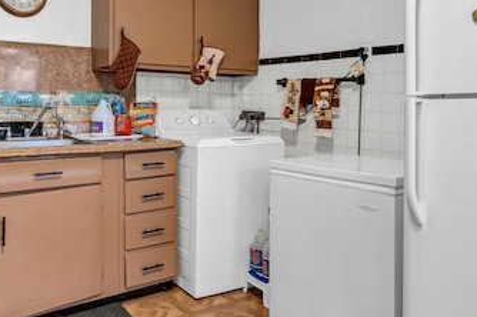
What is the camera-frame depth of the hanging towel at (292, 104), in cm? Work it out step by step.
Edges: (294, 78), (288, 128)
True size across the view ~ 34.6 cm
Size in pixels = sqrt((294 - 288)**2 + (128 - 78)**2) = 50 px
Focal length ~ 450 px
Distance from the camera = focal length * true size / size in pixels = 450 * 34.6 / 50 = 311.4 cm
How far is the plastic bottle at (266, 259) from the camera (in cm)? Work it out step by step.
Edges: (265, 240), (265, 278)
True size across the view ~ 22.5 cm
Size in pixels = 278 - 240 = 38 px
Distance from the camera = focal length * true size / size in pixels = 450 * 22.5 / 38 = 266.4 cm
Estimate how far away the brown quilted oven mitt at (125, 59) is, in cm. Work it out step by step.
Edges: (131, 38), (117, 90)
True size across the view ~ 33.7 cm
Size in pixels = sqrt((131 - 117)**2 + (90 - 38)**2) = 54 px
Distance from the camera = focal length * true size / size in pixels = 450 * 33.7 / 54 = 280.8 cm
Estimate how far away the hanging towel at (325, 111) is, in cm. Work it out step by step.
Edges: (326, 77), (322, 137)
True size across the view ~ 38.5 cm
Size in pixels = sqrt((326 - 322)**2 + (137 - 77)**2) = 60 px
Distance from the camera = focal length * true size / size in pixels = 450 * 38.5 / 60 = 288.8 cm
